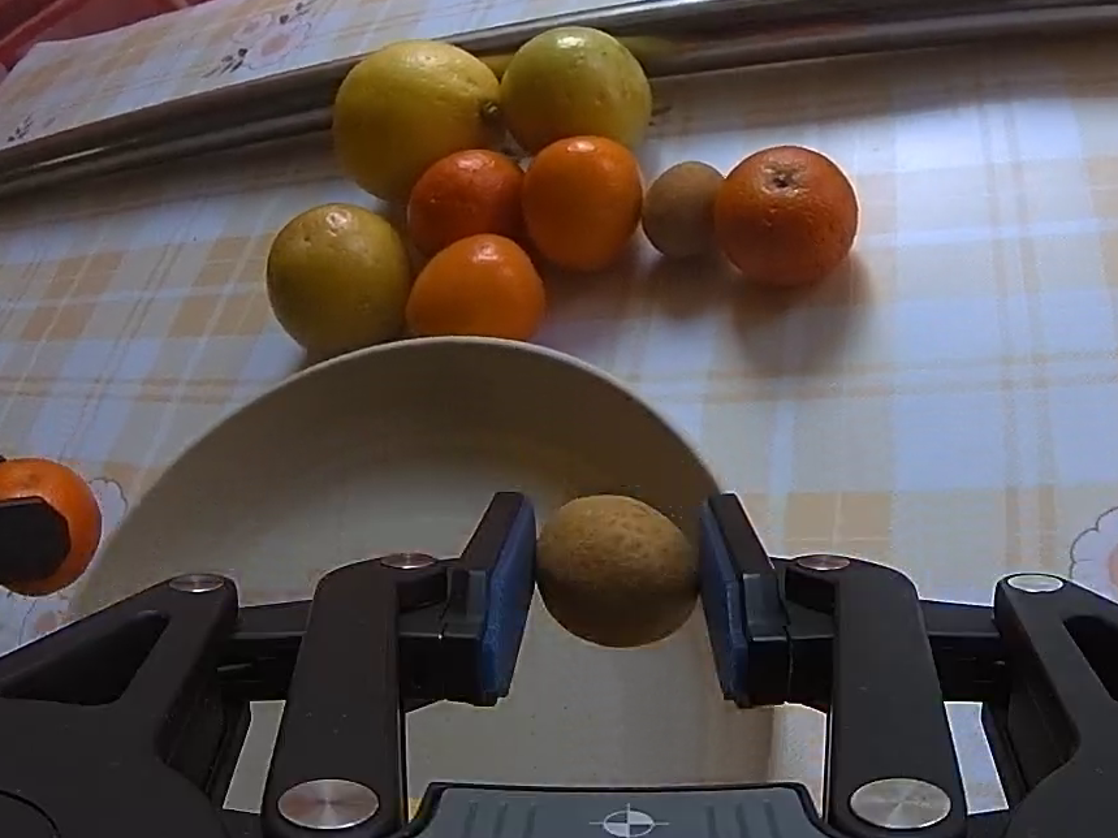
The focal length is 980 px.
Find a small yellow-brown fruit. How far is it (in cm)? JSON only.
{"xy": [613, 560], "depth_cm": 11.7}
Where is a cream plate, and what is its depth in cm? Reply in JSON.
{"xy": [375, 453], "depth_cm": 25.4}
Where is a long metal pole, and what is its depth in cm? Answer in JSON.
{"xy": [910, 7], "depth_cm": 28.7}
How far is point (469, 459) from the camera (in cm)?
24.6
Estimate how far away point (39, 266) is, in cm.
40.3
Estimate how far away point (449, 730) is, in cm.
20.3
